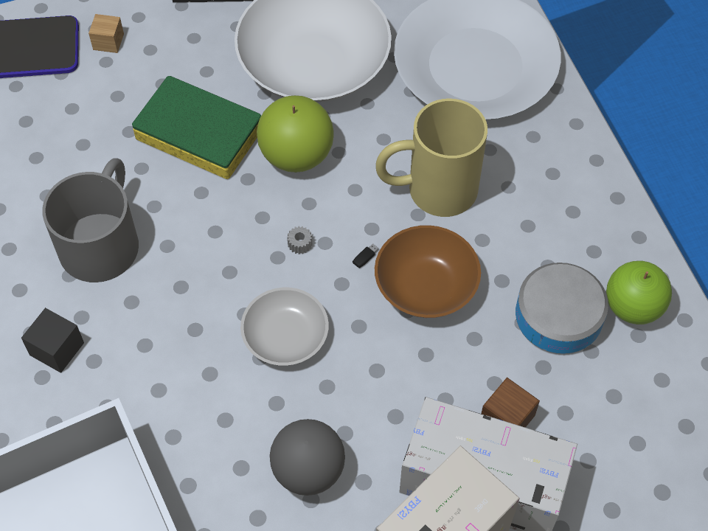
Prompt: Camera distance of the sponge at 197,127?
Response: It's roughly 1.31 meters from the lens.

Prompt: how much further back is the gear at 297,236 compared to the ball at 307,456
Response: That's about 0.18 meters.

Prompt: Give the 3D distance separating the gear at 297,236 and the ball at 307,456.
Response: I'd say 0.26 meters.

